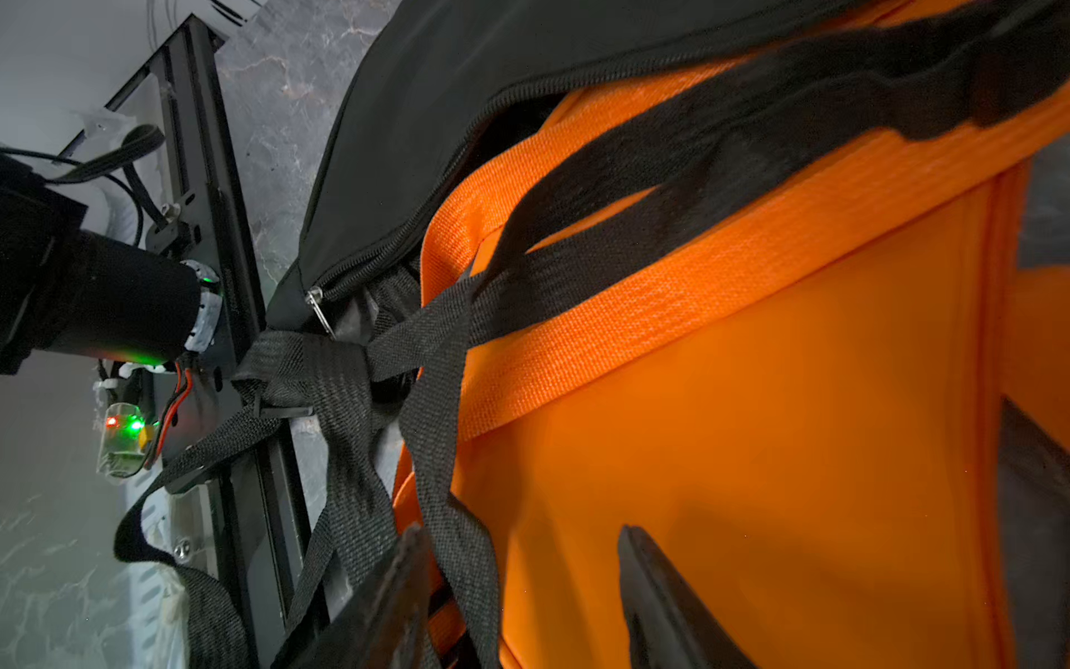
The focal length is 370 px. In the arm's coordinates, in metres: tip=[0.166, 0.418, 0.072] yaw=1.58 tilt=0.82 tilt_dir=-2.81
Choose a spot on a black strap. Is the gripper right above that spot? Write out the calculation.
Black strap: at (441, 465)
Going straight down, the gripper lands at: (558, 524)
Gap right in the image ≈ -0.034 m
Gap up in the image ≈ 0.017 m
Image right, in the arm's axes = (cos(yaw), sin(yaw)) = (cos(1.58), sin(1.58)) = (-0.009, 1.000)
Image up, in the arm's axes = (-sin(yaw), cos(yaw)) = (-1.000, -0.009)
Move = gap right × image right + gap up × image up = -0.034 × (-0.009, 1.000) + 0.017 × (-1.000, -0.009) = (-0.017, -0.034) m
Goal = tip + move = (0.166, 0.418) + (-0.017, -0.034) = (0.149, 0.384) m
Length of the move = √((-0.017)² + (-0.034)²) = 0.038 m
Lined up (within 0.02 m)? 0.038 ≥ 0.02, so no
